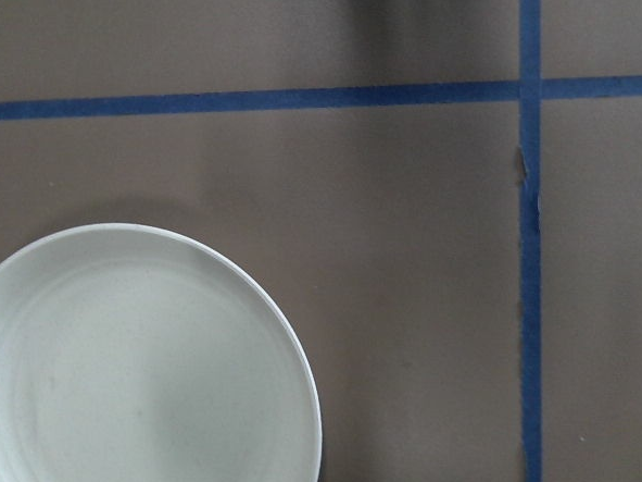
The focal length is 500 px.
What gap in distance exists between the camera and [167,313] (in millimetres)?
264

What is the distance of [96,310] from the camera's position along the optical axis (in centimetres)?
26.7

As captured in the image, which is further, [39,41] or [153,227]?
[39,41]

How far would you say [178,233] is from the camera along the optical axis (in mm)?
270

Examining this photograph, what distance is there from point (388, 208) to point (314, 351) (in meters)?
0.085

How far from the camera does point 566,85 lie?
246mm

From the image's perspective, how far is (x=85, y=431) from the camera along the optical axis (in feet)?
0.894

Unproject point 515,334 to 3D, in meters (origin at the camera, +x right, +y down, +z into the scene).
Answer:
(0.098, 0.047, 0.254)

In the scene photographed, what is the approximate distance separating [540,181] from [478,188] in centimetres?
3.0

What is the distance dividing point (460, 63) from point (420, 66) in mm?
19

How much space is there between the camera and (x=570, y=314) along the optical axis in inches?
9.90

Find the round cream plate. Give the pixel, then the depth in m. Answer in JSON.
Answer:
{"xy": [134, 374], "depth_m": 0.270}

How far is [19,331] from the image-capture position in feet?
0.867

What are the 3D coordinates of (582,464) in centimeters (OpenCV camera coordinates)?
(13.3, 11.3, 25.4)

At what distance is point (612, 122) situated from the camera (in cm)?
24.5

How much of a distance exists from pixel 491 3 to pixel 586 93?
6.4 cm
